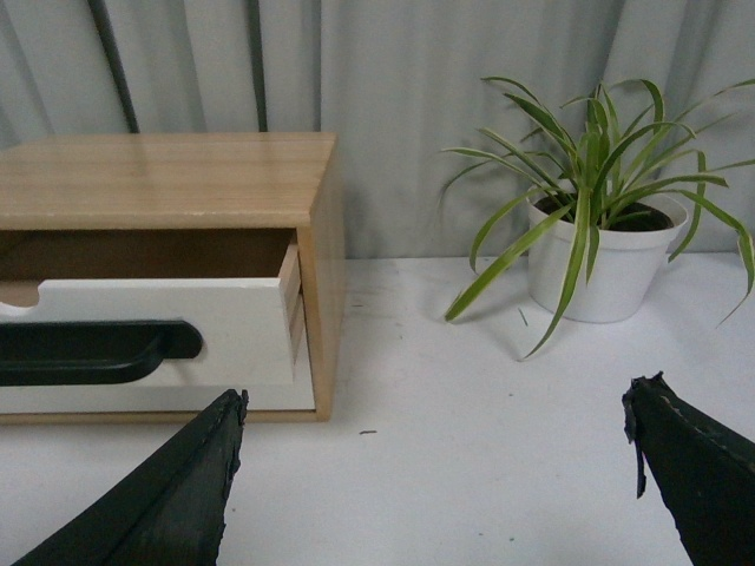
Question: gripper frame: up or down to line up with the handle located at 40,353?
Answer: Down.

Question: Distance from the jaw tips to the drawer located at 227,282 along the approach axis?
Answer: About 16.7 cm.

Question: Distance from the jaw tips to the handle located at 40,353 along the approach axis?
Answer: About 14.3 cm.

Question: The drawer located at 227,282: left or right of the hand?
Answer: Left.

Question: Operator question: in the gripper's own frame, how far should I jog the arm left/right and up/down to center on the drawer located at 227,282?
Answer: 9.8 cm to the left; 6.7 cm down.

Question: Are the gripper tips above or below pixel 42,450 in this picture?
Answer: Above.

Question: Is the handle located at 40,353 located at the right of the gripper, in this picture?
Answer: No.

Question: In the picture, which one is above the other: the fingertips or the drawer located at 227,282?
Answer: The drawer located at 227,282.

